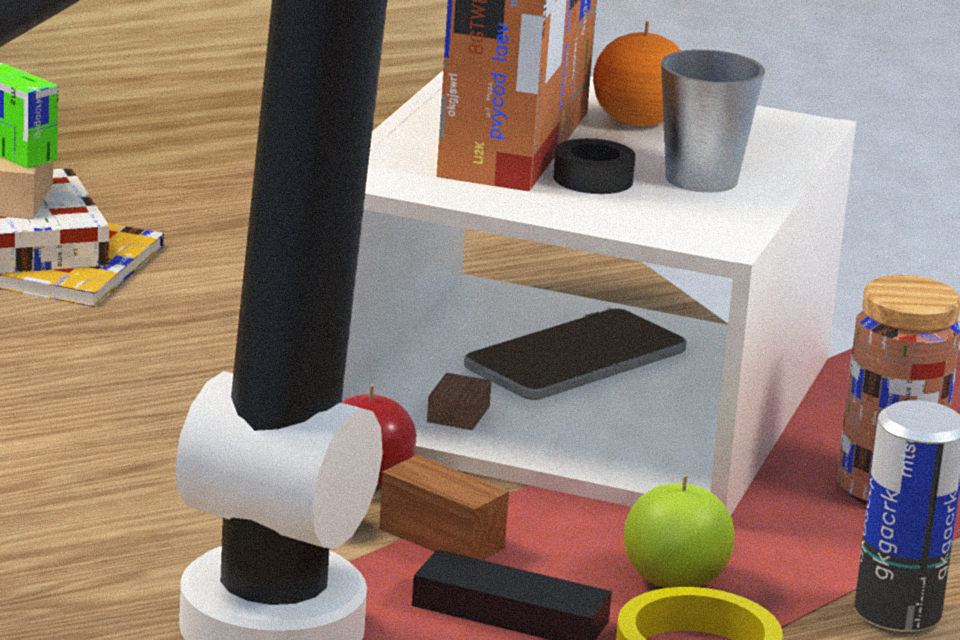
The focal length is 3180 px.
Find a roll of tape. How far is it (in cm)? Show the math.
Location: (594, 166)
Edges: (554, 162), (633, 169)
Size in pixels = √((633 - 554)² + (169 - 162)²) = 79 px
True size ≈ 5.2 cm
Distance = focal length · true size / size in pixels = 3180 · 5.2 / 79 = 209.3 cm
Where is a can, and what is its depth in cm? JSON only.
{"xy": [909, 517], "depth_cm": 187.4}
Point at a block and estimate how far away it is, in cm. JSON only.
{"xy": [459, 401], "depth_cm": 209.7}
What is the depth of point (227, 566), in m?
1.823
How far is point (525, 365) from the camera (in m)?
2.185
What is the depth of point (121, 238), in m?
2.371
